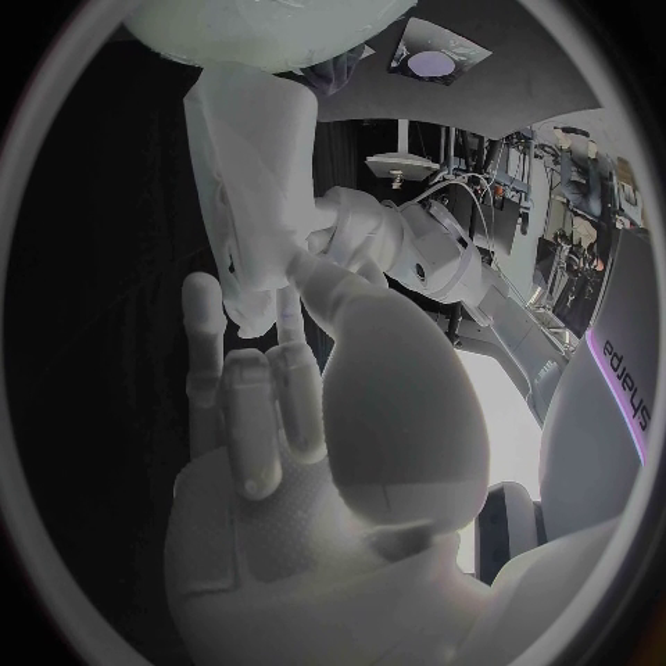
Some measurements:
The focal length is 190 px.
what is distance of point [188, 253] to the camera
(Unit: millimeters) Tell me briefly.
428 mm or so.
How much depth separates point [183, 260] from point [317, 340] in millimeters? Tell me briefly.
My estimate is 1336 mm.
Give the 3D distance separating point [317, 340] and point [183, 260]. (Unit: millimeters) Tell me briefly.
The distance is about 1389 mm.
